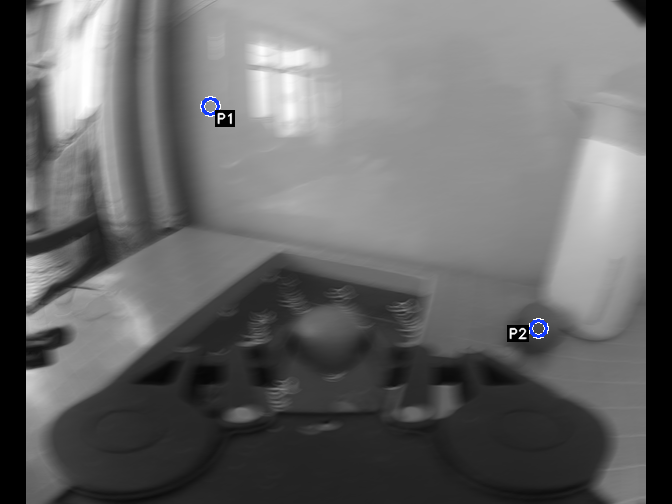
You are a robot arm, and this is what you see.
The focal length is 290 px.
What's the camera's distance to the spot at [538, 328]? Roughly 0.211m.
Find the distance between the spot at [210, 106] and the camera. Roughly 0.489m.
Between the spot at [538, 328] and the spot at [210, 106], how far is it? Roughly 0.637m.
